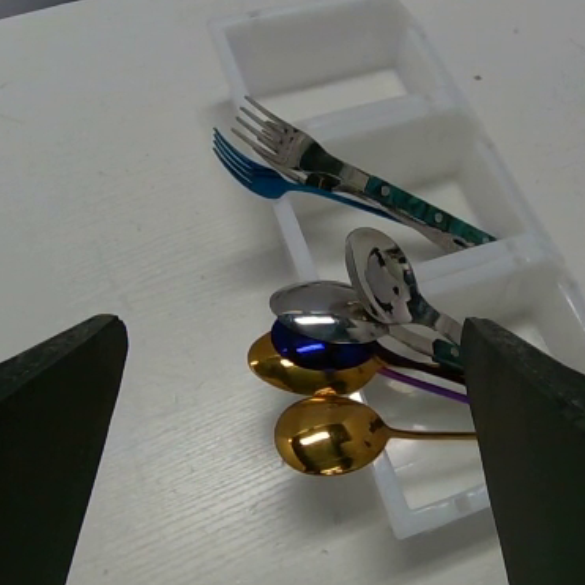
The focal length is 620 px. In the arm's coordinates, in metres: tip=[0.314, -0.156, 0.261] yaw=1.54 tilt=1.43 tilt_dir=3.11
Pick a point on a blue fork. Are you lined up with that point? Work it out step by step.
Blue fork: at (264, 180)
Where the gripper would land, going straight down: (282, 511)
Error right in the image ≈ -0.017 m
Error up in the image ≈ 0.167 m
Image right, in the arm's axes = (cos(yaw), sin(yaw)) = (cos(1.54), sin(1.54)) = (0.031, 1.000)
Image up, in the arm's axes = (-sin(yaw), cos(yaw)) = (-1.000, 0.031)
Move = error right × image right + error up × image up = -0.017 × (0.031, 1.000) + 0.167 × (-1.000, 0.031) = (-0.168, -0.012) m
Target = tip + move = (0.314, -0.156) + (-0.168, -0.012) = (0.146, -0.168) m
Length of the move = √((-0.168)² + (-0.012)²) = 0.168 m
Lined up (within 0.02 m)? 0.168 ≥ 0.02, so no
